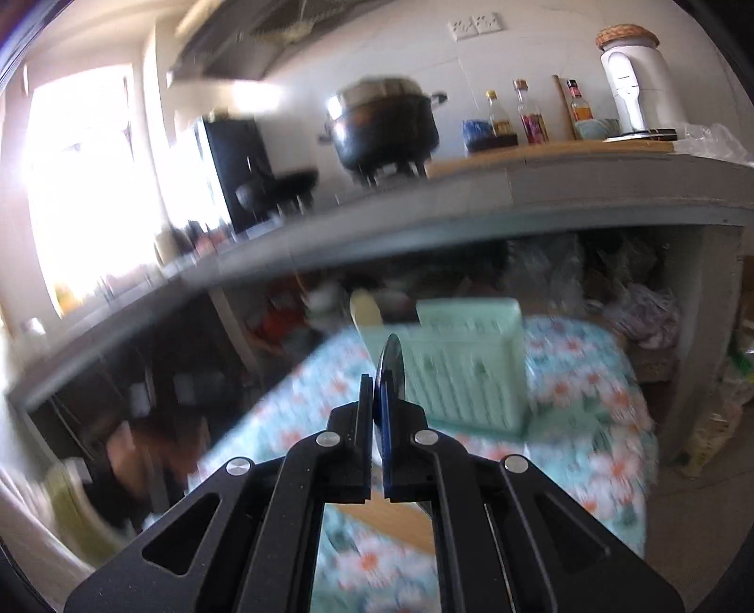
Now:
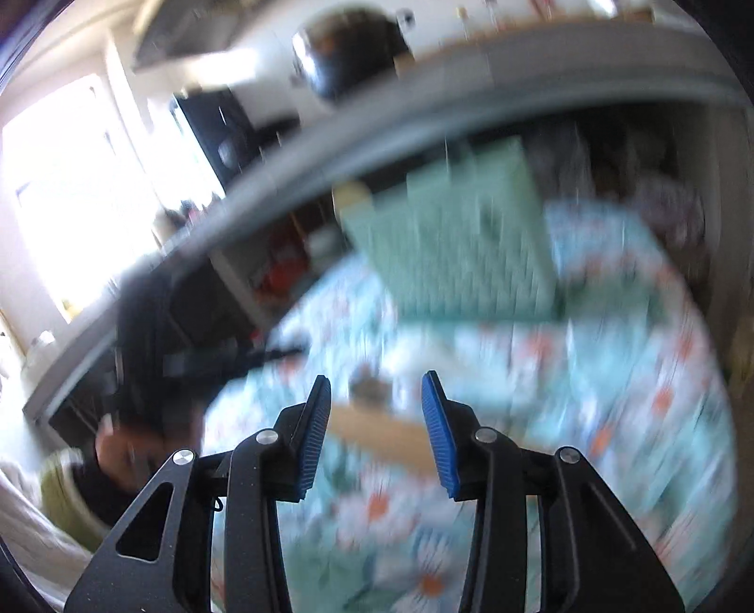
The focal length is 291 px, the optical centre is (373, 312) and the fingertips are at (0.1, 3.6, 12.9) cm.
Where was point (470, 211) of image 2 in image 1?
[465, 360]
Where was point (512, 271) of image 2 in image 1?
[491, 403]
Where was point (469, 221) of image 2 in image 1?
[463, 366]
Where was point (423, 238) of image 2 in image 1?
[426, 369]
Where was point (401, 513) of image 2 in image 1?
[387, 568]
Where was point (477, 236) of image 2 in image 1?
[469, 377]
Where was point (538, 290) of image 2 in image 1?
[508, 417]
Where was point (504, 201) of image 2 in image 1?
[494, 360]
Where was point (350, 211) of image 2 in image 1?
[366, 324]
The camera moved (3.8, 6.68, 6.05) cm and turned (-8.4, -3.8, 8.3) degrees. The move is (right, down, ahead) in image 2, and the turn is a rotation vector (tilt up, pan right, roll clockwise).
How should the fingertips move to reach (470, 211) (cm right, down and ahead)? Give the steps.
In image 1: (465, 360)
Lens distortion: too large to triangulate
Depth by eye ≈ 19.7 cm
Right of the camera ≈ 7.1 cm
Down from the camera ≈ -7.4 cm
From the fingertips = (right, down, depth) - fingertips = (7.1, -7.4, 19.7) - (0.1, 3.6, 12.9) = (7.0, -11.0, 6.8) cm
Would the fingertips close on that exact spot? no
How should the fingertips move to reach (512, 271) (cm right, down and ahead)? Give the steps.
In image 1: (491, 403)
Lens distortion: too large to triangulate
Depth by eye ≈ 21.0 cm
Right of the camera ≈ 10.9 cm
Down from the camera ≈ -3.2 cm
From the fingertips = (right, down, depth) - fingertips = (10.9, -3.2, 21.0) - (0.1, 3.6, 12.9) = (10.8, -6.8, 8.1) cm
Would the fingertips close on that exact spot? no
